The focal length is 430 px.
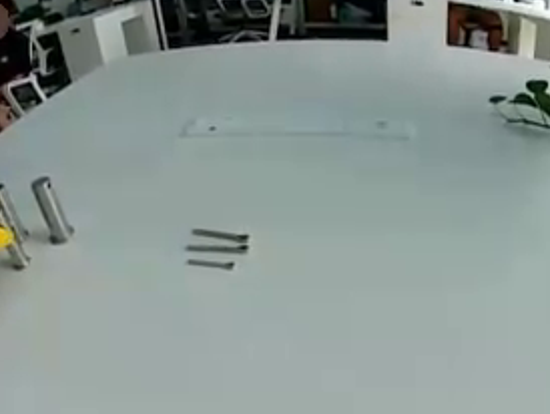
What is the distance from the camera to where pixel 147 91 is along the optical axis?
0.766 metres

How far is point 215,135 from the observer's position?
1.781ft

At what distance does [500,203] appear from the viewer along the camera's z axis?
377 mm

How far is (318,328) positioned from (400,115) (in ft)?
1.283

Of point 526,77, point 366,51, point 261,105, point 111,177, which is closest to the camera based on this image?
point 111,177

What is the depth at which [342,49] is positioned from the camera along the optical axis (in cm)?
92.3

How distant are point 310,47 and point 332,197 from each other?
0.679 metres

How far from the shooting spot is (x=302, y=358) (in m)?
0.248

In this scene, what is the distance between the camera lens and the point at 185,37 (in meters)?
4.974

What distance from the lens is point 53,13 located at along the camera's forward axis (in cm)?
399.9

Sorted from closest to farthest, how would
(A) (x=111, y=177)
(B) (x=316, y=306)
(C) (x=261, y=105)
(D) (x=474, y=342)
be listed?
1. (D) (x=474, y=342)
2. (B) (x=316, y=306)
3. (A) (x=111, y=177)
4. (C) (x=261, y=105)

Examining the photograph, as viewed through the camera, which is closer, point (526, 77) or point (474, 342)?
point (474, 342)

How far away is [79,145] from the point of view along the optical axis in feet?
1.897

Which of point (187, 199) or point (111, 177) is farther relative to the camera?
point (111, 177)

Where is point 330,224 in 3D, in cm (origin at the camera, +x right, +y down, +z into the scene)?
(4.7, 1.4, 36.2)

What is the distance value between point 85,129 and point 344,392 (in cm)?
58.6

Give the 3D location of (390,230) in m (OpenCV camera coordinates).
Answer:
(0.098, 0.018, 0.352)

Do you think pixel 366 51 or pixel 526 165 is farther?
pixel 366 51

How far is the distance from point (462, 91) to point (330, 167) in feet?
1.239

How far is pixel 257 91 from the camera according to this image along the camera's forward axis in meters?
0.683

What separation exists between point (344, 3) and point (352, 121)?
4.803 metres

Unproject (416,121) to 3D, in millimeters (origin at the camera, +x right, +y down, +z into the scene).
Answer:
(192, -118, 545)

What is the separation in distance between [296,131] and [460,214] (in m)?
0.240
